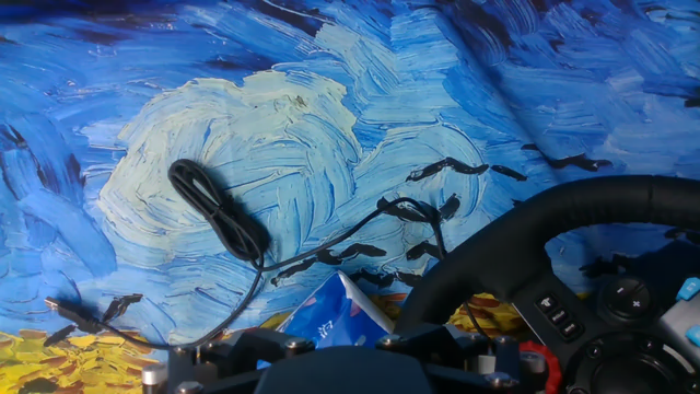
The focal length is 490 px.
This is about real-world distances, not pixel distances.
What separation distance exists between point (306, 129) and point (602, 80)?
0.271 metres

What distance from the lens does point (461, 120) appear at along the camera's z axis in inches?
17.17

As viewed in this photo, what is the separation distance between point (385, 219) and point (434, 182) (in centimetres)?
5.5

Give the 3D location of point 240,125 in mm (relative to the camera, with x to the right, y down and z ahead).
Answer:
(-99, -59, 435)

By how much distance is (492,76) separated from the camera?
1.451ft

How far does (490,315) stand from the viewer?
1.442 ft

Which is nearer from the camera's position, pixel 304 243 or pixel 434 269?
pixel 434 269

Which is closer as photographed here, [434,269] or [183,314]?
[434,269]

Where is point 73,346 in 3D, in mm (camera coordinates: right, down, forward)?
(-238, 131, 424)

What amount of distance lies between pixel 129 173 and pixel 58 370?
0.583 feet

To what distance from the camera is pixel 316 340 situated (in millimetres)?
393

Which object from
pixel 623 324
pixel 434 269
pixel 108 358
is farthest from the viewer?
pixel 108 358

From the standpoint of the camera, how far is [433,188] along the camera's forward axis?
1.446 feet

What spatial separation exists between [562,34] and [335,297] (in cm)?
30.8

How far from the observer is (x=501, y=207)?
439 millimetres

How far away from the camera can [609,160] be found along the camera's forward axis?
17.84 inches

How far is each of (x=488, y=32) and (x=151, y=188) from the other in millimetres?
327

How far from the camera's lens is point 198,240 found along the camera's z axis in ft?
1.410

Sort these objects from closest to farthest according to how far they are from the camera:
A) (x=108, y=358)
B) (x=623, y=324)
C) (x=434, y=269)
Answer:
(x=623, y=324) → (x=434, y=269) → (x=108, y=358)

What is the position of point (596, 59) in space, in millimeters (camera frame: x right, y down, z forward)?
(220, -120, 450)

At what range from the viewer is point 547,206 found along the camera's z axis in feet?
1.143
